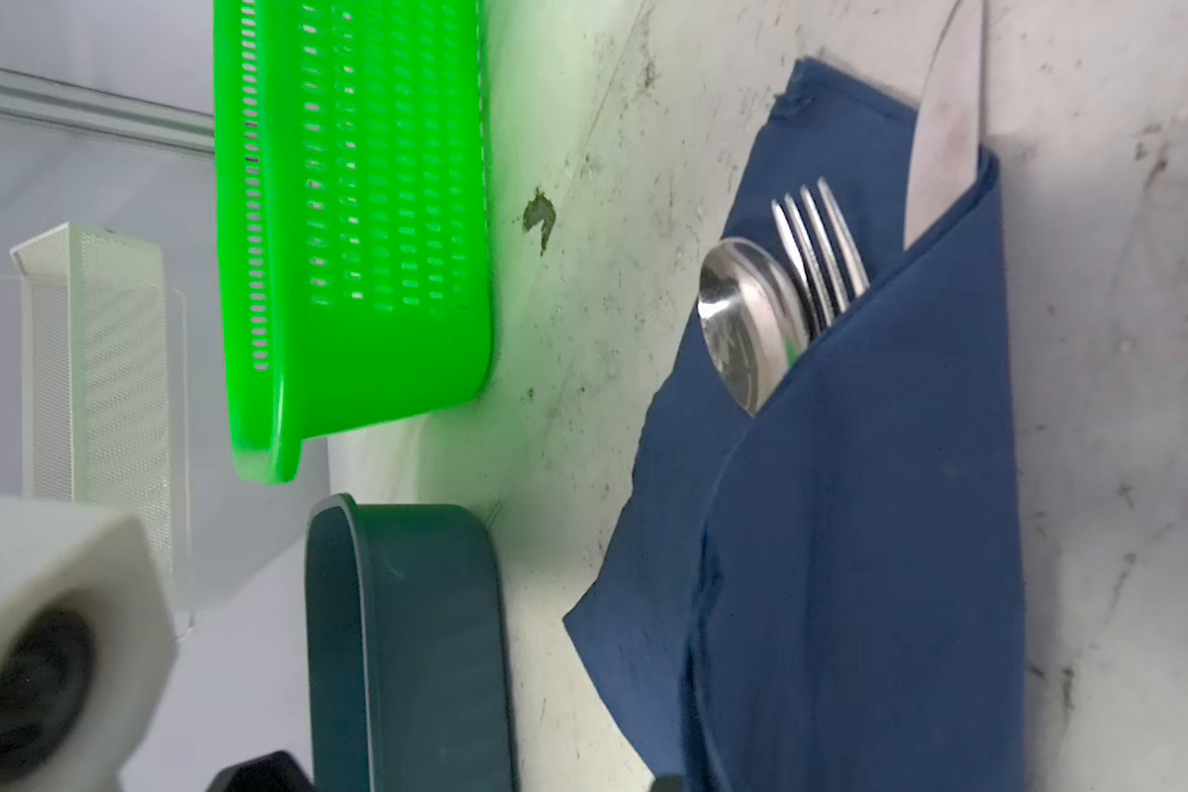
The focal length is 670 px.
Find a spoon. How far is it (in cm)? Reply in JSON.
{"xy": [749, 300], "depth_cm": 16.7}
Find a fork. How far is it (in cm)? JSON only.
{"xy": [823, 254], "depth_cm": 16.3}
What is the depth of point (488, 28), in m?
0.333
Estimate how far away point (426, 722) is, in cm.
29.3
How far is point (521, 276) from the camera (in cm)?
30.9
